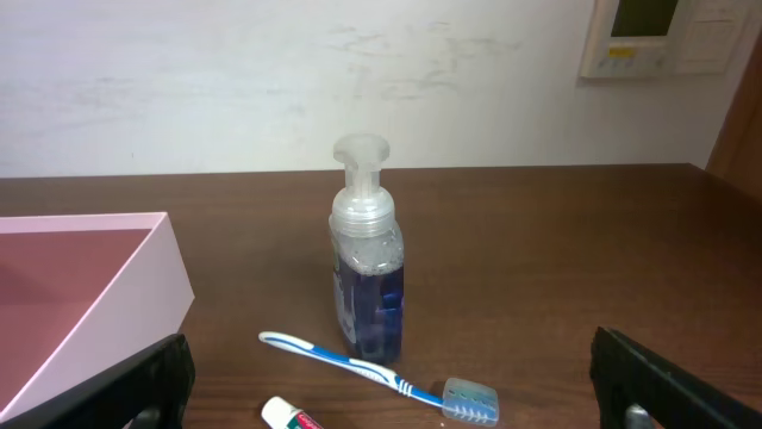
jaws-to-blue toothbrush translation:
5.9 centimetres right; 14.6 centimetres down; 10.5 centimetres forward
